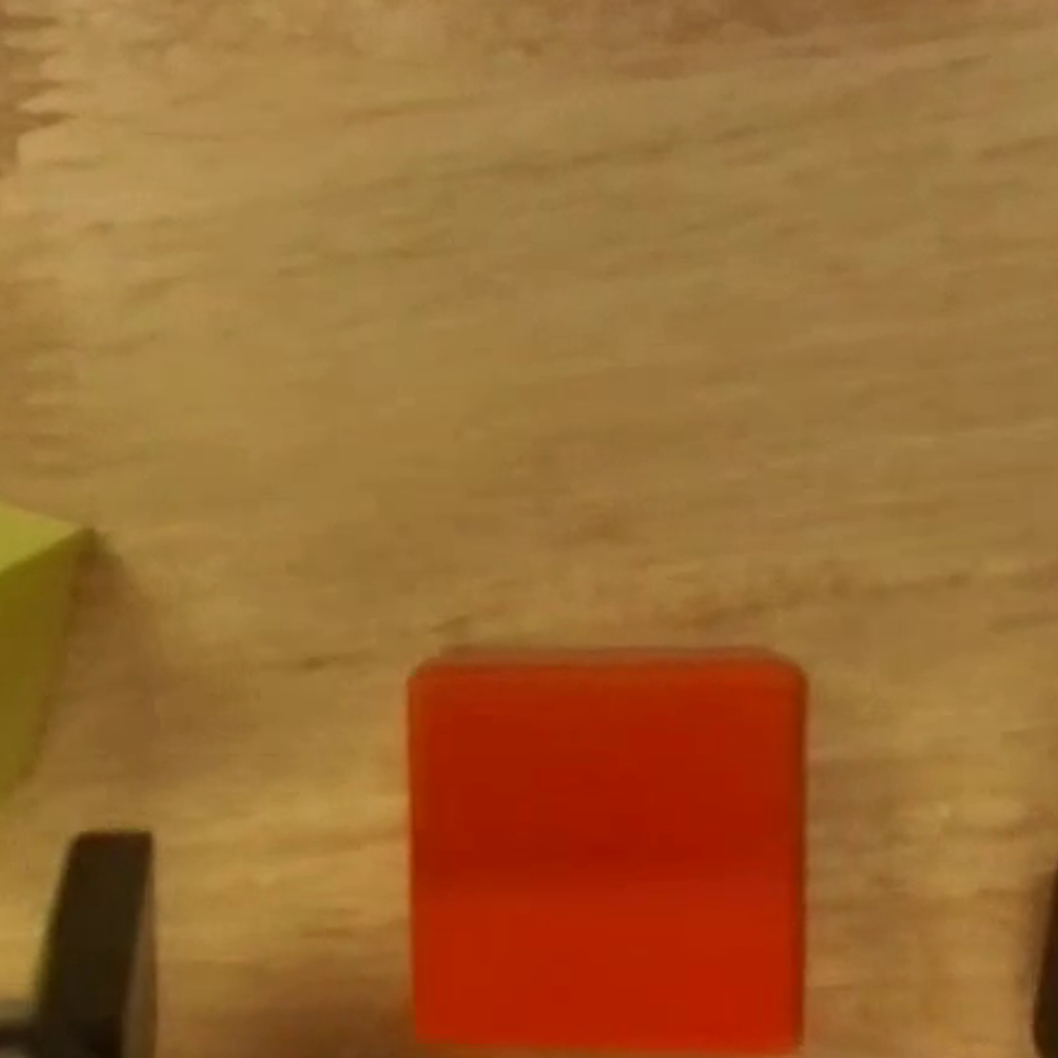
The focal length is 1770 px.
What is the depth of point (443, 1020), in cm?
15.0
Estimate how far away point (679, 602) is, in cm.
17.2
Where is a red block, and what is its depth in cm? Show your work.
Location: (607, 863)
Edge pixels: (606, 653), (606, 1051)
Size in the image = 1051 - 653 = 398 px
Real size ~ 3.3 cm
Distance = focal length * real size / size in the image = 1770 * 3.3 / 398 = 14.7 cm
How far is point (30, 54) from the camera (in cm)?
18.1
